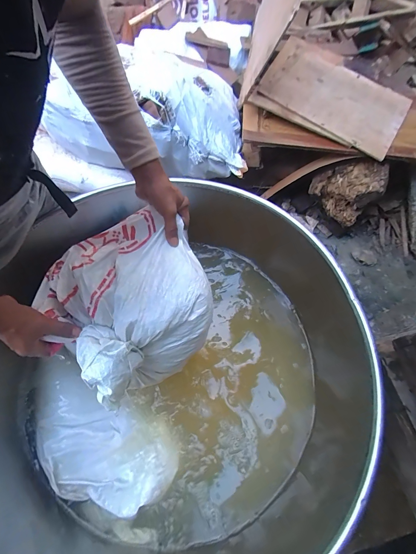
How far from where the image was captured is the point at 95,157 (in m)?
1.201

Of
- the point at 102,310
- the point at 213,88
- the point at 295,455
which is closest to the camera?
the point at 102,310

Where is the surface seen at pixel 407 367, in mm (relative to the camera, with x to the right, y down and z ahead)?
(348, 159, 459)

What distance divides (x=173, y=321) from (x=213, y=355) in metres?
0.351

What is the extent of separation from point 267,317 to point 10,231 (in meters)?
0.645

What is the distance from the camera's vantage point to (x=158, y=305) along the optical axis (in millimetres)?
412

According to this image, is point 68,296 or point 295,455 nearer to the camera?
point 68,296

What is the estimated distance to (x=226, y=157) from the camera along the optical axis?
4.076 feet

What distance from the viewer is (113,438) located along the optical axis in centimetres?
61.0

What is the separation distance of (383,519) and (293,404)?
2.208 feet

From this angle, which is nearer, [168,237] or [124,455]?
[168,237]

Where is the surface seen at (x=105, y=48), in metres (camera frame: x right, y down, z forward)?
(-0.140, -0.312, 0.359)

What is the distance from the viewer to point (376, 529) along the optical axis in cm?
89.1

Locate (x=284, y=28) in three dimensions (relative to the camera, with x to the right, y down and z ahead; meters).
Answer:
(0.251, -0.817, 0.861)

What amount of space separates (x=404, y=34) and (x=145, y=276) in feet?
6.907

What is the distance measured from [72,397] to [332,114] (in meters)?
1.531

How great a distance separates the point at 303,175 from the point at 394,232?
62.4 centimetres

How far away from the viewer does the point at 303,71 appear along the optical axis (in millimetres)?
1336

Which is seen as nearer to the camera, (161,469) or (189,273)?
(189,273)

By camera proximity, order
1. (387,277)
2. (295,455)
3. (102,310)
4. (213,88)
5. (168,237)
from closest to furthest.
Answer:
(102,310), (168,237), (295,455), (213,88), (387,277)

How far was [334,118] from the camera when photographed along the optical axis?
4.044 feet

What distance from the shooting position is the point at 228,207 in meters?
1.035

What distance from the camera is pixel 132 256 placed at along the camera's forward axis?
0.465 m
